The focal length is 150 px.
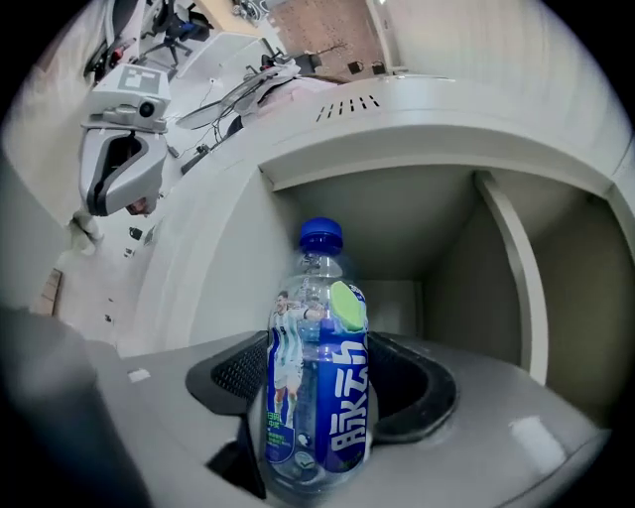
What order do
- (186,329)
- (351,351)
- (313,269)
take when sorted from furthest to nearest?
1. (313,269)
2. (351,351)
3. (186,329)

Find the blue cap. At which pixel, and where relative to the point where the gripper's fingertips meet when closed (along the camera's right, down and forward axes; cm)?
[320, 234], offset (1.0, -7.1, 1.8)

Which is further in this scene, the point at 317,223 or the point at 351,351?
the point at 317,223

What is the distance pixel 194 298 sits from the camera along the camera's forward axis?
66mm

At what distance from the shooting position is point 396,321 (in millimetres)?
348

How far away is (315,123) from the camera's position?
4.33 inches

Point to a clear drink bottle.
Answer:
[318,328]

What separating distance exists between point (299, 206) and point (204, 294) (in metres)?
0.139

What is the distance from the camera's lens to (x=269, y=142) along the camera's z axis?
0.128m

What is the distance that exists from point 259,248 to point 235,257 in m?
0.024

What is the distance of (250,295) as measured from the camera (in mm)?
99

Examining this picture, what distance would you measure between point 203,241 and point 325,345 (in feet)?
0.336

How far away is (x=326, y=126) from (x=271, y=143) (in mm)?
59

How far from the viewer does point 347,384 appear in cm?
7.5

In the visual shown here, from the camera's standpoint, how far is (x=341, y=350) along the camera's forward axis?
0.084 metres

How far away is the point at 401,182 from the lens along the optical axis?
0.118 m

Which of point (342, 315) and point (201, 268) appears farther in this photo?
point (342, 315)

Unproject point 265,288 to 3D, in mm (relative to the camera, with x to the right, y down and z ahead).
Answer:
(-42, 26, 115)

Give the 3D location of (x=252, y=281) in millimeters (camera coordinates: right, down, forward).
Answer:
(-47, 19, 103)
